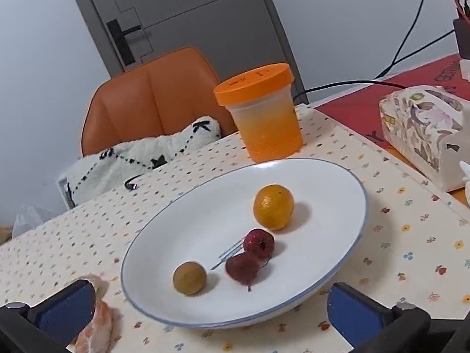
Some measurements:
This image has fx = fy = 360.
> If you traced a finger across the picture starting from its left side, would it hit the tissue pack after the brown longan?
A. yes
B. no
A
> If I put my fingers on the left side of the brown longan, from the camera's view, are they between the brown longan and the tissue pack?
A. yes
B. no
B
